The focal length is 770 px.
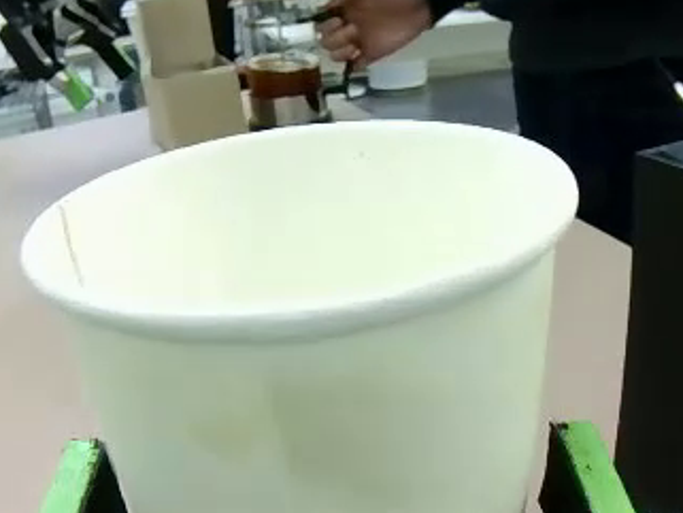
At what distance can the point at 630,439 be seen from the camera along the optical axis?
0.225m

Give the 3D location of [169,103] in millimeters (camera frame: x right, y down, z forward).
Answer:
(-177, -159, 780)

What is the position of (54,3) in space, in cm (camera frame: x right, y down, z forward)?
(-26.6, -23.8, 66.6)

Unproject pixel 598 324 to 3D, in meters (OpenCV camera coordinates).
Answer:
(0.138, 0.036, 0.399)

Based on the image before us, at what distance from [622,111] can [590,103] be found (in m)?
0.031

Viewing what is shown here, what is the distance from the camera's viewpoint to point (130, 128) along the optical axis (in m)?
0.996

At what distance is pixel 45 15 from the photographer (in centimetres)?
65.7

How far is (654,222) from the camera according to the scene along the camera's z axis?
19.6cm

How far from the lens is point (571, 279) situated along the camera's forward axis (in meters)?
0.450

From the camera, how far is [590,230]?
517mm

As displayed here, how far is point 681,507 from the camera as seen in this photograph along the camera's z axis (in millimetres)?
207

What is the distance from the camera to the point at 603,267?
1.514ft

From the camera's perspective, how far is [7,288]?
1.739 ft
